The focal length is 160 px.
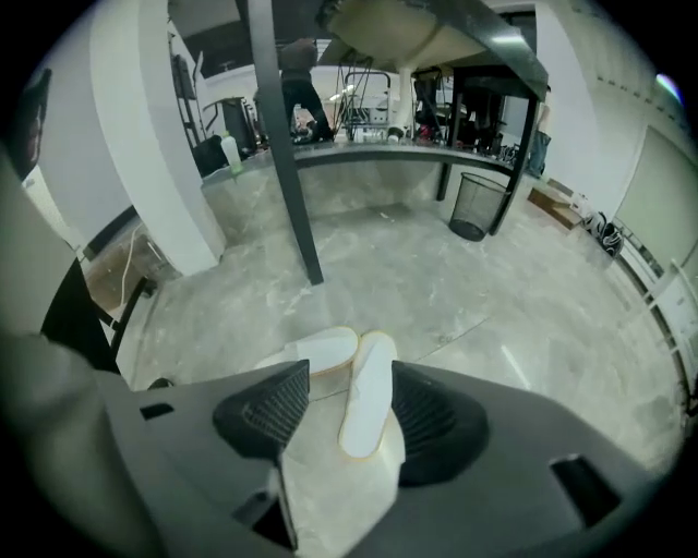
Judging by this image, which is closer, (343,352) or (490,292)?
(343,352)

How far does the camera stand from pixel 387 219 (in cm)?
75.8

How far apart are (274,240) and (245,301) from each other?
32.6cm

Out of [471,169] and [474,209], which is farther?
[471,169]

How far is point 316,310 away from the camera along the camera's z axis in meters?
0.44

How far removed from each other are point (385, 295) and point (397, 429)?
0.32 meters

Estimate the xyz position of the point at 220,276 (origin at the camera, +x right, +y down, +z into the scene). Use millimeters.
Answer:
(-493, -20, 543)

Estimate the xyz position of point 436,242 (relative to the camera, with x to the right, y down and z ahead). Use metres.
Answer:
(0.366, -0.162, 0.628)

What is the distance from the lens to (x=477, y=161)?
1.467ft

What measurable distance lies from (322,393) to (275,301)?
28.6 cm

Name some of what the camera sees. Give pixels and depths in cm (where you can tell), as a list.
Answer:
- black wire wastebasket (477, 206)
- dark table leg (284, 141): 23.1 cm

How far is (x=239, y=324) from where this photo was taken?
410 mm

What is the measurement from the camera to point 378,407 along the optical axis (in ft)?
0.90

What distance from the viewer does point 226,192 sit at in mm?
571

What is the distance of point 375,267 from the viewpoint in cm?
53.9

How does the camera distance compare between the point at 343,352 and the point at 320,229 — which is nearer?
the point at 343,352

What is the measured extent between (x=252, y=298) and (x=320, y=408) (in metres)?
0.37

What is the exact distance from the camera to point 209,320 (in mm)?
415
